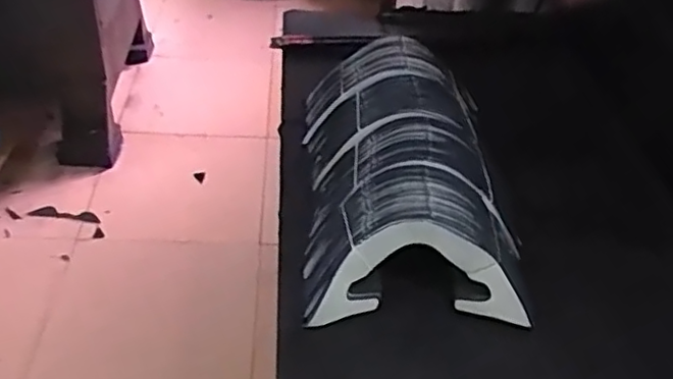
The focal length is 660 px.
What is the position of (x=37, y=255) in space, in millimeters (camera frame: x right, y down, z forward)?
(-827, 182, 1819)

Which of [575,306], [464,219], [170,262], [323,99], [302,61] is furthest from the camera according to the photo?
[170,262]

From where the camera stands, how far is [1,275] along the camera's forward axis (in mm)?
1771

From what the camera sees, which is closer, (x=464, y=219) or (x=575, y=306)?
(x=464, y=219)

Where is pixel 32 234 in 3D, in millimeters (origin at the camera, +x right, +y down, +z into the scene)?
(-866, 129, 1872)

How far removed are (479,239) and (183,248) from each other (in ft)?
4.36

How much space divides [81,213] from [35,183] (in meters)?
0.23

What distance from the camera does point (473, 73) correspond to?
122.8 cm

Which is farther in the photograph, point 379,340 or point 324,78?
point 324,78

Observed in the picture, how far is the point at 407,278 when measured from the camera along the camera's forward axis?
2.452 feet

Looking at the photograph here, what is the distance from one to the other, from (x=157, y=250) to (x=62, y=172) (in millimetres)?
472

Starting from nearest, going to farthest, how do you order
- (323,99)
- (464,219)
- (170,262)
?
(464,219) → (323,99) → (170,262)

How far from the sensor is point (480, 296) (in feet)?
2.41

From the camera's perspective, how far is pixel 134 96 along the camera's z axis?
2.35 meters

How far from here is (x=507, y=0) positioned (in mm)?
1579

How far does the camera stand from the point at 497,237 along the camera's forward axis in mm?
749

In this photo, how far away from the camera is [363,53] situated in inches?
39.00

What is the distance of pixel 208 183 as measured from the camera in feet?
6.62

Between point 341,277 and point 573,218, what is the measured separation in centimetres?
37.8

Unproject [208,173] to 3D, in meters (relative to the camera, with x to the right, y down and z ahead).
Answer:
(-0.398, -0.049, 2.045)

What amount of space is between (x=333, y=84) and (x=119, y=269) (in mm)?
1113

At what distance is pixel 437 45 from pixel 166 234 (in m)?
1.03
